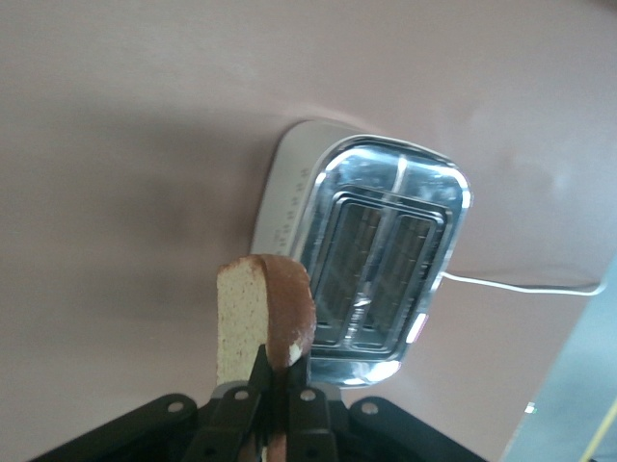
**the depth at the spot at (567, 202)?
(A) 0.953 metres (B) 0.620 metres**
B

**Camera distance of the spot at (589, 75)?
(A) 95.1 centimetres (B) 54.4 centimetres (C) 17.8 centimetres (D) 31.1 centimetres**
B

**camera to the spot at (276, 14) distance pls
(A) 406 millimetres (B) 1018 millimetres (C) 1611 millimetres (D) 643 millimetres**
A

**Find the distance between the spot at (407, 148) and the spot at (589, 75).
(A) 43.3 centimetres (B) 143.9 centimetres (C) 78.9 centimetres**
A

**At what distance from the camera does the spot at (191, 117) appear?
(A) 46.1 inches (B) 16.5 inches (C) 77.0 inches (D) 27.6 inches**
B

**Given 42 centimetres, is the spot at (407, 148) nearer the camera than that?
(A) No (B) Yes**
B

